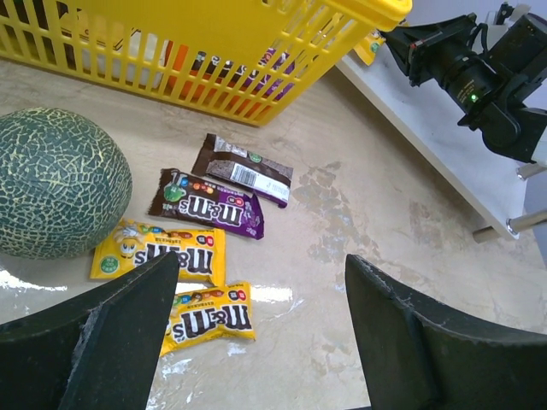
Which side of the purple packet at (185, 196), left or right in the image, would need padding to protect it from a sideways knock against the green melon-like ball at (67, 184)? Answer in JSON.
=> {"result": "left"}
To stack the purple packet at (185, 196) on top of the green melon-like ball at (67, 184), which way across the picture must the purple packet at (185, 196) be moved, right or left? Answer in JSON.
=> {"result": "left"}
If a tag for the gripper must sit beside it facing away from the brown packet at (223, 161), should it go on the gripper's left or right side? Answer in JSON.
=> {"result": "right"}
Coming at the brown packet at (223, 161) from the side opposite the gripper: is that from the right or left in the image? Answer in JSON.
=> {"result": "left"}
